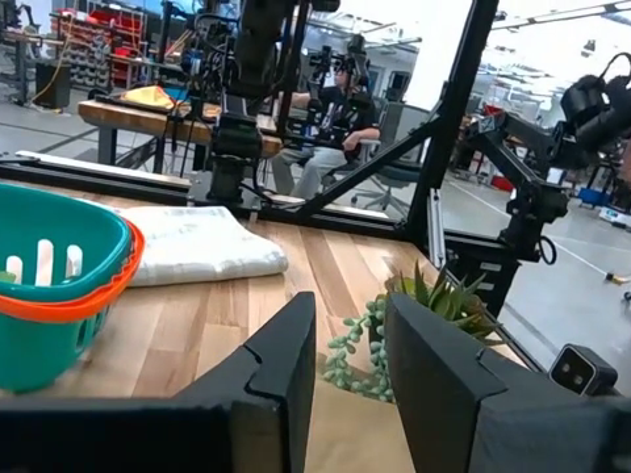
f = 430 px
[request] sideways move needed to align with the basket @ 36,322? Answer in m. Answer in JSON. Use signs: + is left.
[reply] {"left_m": 0.19}
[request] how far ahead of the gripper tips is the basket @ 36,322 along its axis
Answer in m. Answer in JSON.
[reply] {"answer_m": 0.14}
